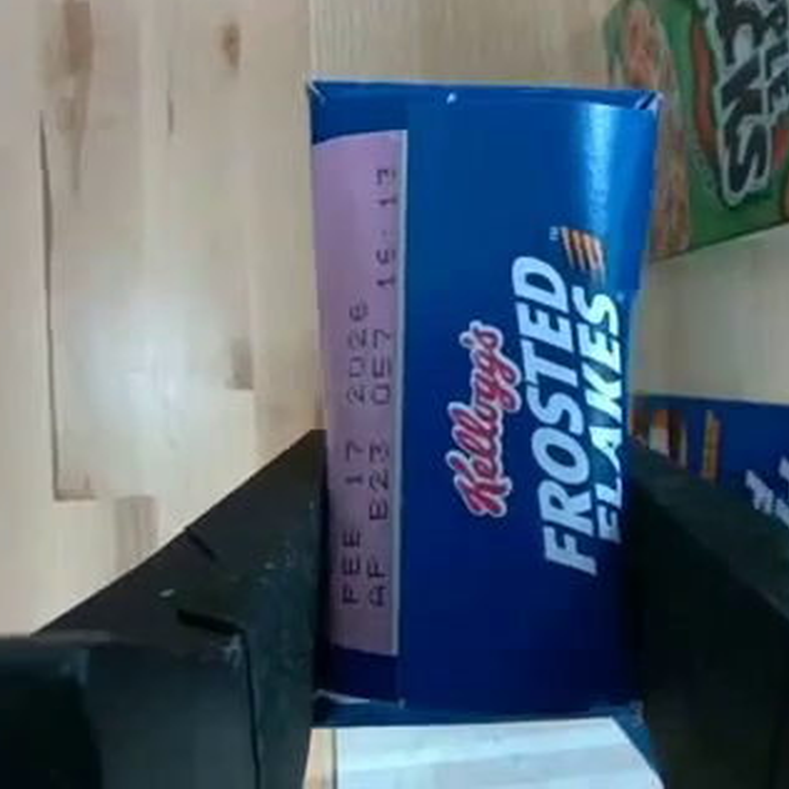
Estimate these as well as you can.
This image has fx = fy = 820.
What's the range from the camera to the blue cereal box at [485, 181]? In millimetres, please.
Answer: The blue cereal box at [485, 181] sits about 87 millimetres away.
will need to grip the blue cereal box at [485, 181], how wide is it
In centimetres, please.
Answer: Something like 3.3 centimetres.
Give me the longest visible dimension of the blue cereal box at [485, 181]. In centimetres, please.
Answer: Roughly 6.6 centimetres.
